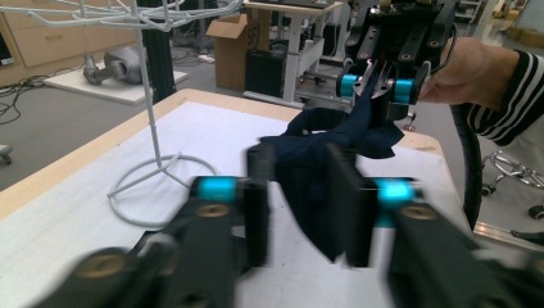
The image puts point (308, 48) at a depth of 232 cm.
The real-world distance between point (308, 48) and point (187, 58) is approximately 135 cm.
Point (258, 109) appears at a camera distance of 61 cm.
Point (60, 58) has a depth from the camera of 235 cm.
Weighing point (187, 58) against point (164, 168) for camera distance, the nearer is point (164, 168).
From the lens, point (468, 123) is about 30 cm away.
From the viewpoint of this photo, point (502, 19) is 337 cm away.
